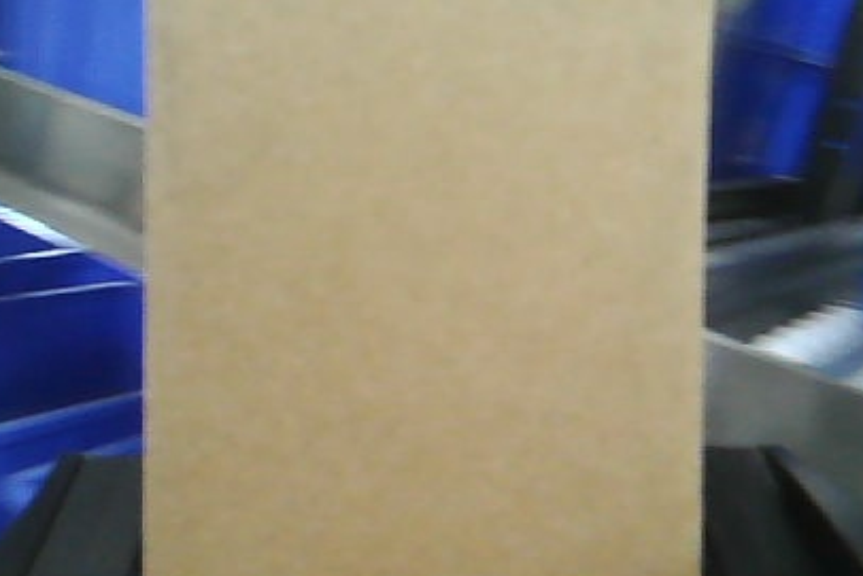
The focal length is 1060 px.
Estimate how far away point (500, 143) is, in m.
0.101
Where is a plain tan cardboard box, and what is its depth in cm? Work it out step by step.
Position in the image: (430, 224)
Endpoints: (147, 267), (700, 267)
Size in the image = 700 - 147 = 553 px
Actual size ≈ 5.5 cm
Depth = focal length * actual size / size in the image = 1060 * 5.5 / 553 = 10.5 cm
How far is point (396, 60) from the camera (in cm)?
10.1
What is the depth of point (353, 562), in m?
0.102
